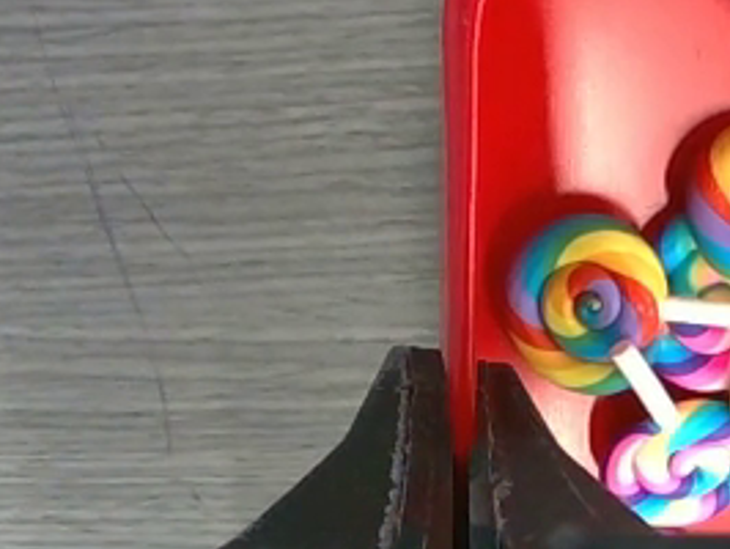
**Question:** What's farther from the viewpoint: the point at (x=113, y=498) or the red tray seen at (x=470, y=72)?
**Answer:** The point at (x=113, y=498).

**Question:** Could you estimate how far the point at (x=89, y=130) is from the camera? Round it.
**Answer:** Roughly 18 cm.

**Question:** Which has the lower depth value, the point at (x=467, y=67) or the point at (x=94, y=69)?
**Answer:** The point at (x=467, y=67).

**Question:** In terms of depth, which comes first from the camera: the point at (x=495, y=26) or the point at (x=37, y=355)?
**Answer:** The point at (x=495, y=26).

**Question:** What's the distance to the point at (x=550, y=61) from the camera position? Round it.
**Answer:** Roughly 15 cm.

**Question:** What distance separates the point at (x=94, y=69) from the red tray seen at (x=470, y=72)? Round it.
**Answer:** Roughly 7 cm.

